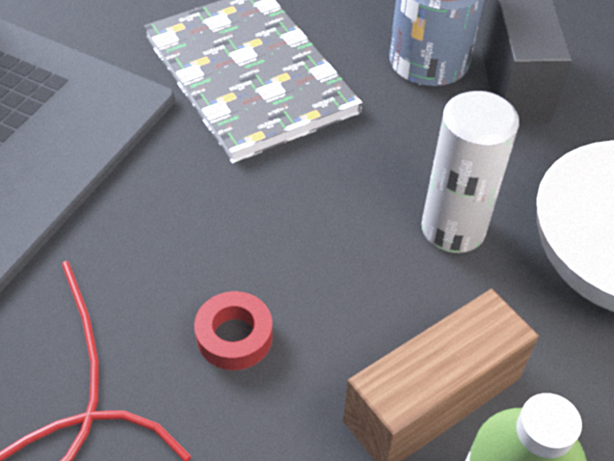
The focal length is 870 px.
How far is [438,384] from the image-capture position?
56.5 cm

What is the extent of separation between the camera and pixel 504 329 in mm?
592

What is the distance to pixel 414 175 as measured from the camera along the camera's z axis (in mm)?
763

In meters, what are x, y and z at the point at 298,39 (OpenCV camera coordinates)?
(-0.008, -0.186, 0.851)

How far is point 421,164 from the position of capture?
2.530ft

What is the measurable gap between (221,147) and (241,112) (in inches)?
1.47

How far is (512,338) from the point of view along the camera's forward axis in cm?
58.7

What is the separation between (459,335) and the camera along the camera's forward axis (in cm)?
58.8

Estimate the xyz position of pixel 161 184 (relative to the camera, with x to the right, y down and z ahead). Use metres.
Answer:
(-0.126, -0.039, 0.750)

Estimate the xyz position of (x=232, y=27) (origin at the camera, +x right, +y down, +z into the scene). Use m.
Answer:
(-0.073, -0.199, 0.860)

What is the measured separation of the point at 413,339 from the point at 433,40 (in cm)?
31.7

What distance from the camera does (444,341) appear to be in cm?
58.5

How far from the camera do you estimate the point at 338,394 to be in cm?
62.9

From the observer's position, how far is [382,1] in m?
0.91
